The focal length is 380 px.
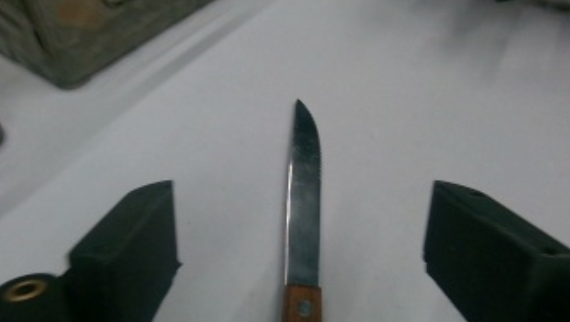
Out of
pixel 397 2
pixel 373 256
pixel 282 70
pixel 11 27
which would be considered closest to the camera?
pixel 373 256

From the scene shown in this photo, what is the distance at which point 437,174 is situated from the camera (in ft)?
0.630

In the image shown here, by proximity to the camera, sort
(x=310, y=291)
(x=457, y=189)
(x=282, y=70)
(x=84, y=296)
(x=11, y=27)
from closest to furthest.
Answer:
(x=84, y=296), (x=457, y=189), (x=310, y=291), (x=11, y=27), (x=282, y=70)

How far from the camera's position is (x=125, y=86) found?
202 millimetres

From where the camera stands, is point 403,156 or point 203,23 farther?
point 203,23

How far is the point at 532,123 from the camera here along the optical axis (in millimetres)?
230

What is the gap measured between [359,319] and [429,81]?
163 millimetres

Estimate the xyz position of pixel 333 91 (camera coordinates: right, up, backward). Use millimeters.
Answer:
(27, 40, -223)

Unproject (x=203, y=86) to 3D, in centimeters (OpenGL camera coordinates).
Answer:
(-4.5, 4.1, -21.1)

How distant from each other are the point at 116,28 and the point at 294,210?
0.137 meters

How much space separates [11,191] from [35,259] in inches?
1.43

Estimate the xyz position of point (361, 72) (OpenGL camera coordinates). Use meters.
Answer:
(0.047, 0.054, -0.240)

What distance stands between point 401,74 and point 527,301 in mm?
197

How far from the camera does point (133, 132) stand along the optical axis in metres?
0.182

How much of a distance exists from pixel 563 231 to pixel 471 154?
0.054 m

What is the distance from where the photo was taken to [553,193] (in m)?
0.195

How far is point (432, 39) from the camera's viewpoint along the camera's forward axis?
277mm

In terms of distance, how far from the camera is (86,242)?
66mm

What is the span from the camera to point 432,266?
0.094m

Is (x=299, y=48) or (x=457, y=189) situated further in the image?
(x=299, y=48)

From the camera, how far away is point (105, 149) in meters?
0.173

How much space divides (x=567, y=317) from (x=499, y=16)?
12.21 inches

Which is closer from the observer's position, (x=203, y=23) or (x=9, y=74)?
(x=9, y=74)
